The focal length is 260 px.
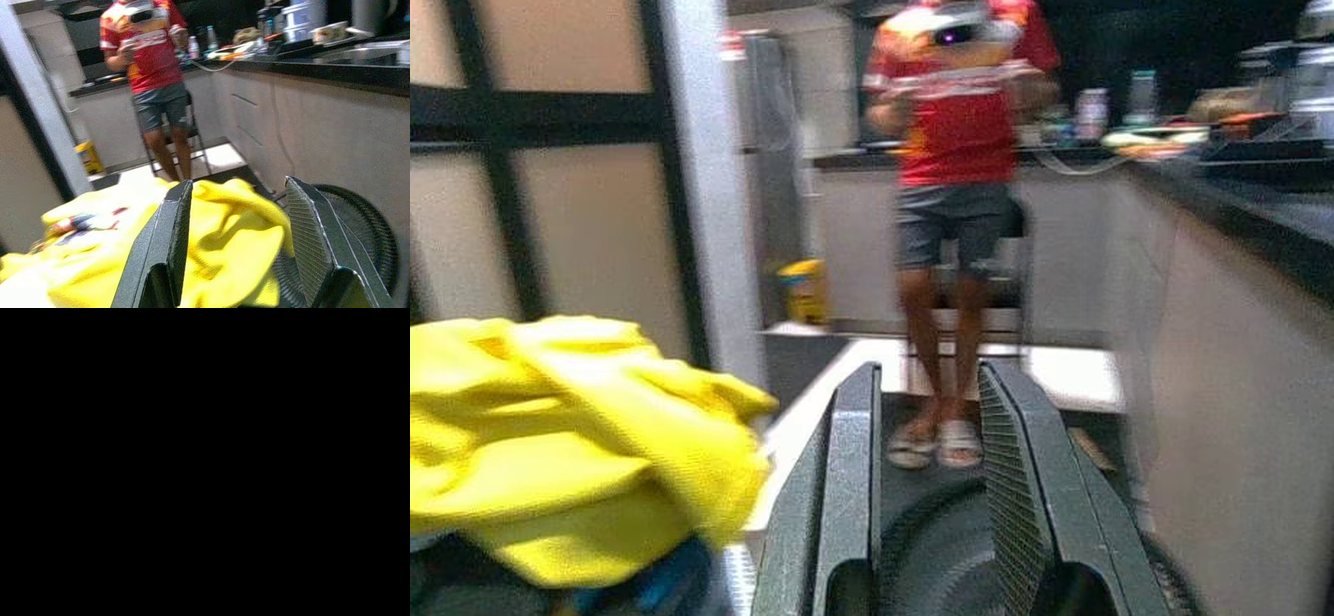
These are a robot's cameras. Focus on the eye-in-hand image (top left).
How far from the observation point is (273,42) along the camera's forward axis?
1162mm

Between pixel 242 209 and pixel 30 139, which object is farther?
pixel 30 139

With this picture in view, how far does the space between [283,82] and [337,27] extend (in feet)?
1.465

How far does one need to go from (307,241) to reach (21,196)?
3.379ft

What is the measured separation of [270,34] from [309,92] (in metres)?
0.937

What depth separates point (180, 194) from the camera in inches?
3.68

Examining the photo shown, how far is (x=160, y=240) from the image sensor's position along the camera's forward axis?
0.243 ft

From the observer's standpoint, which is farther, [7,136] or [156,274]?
[7,136]

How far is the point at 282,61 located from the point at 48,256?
0.951 meters

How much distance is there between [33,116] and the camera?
95.8cm

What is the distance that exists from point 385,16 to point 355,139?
0.691m

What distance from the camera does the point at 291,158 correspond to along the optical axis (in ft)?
3.471

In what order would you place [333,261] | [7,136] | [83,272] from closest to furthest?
[333,261]
[83,272]
[7,136]

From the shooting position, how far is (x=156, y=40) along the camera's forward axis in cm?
144.7

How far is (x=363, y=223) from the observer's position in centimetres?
54.4

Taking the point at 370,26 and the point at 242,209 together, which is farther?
the point at 370,26

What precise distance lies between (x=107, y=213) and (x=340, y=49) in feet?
3.865

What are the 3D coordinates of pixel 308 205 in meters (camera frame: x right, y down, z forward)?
(0.033, 0.017, 0.085)

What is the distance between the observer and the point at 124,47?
1.384 metres

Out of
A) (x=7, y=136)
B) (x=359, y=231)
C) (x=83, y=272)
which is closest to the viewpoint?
(x=83, y=272)

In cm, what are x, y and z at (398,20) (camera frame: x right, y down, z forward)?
(73.7, -51.4, 101.9)

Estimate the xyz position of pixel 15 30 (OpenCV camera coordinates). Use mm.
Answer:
(-726, -458, 983)

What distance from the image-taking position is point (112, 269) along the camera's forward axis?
17.6cm
